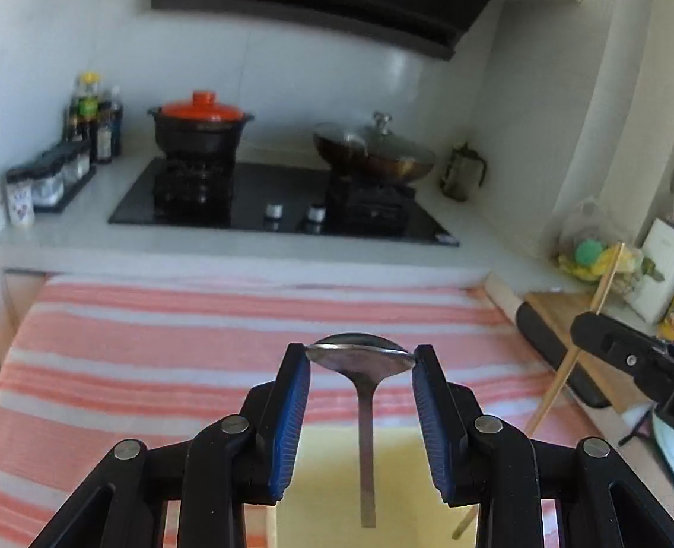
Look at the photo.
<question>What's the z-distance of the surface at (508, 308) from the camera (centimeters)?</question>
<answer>68.5</answer>
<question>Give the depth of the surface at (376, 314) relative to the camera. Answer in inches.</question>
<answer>24.5</answer>
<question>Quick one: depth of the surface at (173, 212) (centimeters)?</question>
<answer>66.2</answer>
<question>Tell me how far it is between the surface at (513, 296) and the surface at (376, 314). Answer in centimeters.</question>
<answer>29.1</answer>
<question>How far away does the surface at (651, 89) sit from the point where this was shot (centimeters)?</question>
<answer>61.1</answer>
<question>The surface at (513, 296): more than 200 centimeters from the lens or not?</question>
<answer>no</answer>
